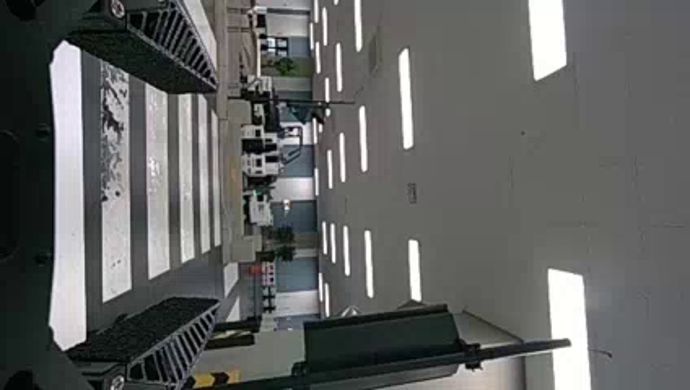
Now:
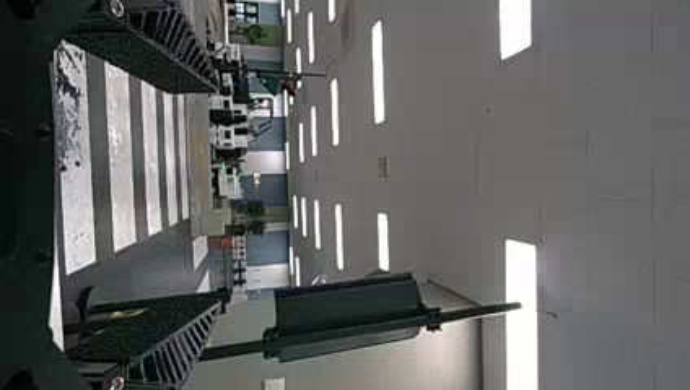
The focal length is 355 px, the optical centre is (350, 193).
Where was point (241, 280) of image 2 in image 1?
[271, 306]
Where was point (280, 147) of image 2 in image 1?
[309, 173]
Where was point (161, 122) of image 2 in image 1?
[196, 152]
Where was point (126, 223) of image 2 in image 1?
[160, 250]
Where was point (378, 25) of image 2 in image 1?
[405, 52]
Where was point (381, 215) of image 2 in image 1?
[412, 242]
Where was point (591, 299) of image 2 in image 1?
[653, 338]
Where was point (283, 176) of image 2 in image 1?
[313, 202]
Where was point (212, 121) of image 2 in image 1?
[244, 149]
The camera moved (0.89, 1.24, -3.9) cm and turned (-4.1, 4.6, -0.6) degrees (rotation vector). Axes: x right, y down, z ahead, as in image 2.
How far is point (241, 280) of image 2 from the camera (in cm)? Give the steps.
Match in image 1: (271, 306)
Lens distortion: small
With the camera's turn undone = (271, 306) rotated by (4.1, -4.6, 0.6) degrees = (241, 280)
Disparity in x = 241 - 241 = 0 px, too small to triangulate
Estimated depth ≈ 1358.3 cm
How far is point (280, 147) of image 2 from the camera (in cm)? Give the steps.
Match in image 1: (309, 173)
Lens distortion: small
With the camera's turn undone = (309, 173) rotated by (4.1, -4.6, 0.6) degrees = (280, 146)
Disparity in y = 146 - 147 = -1 px, too small to triangulate
Estimated depth ≈ 1420.9 cm
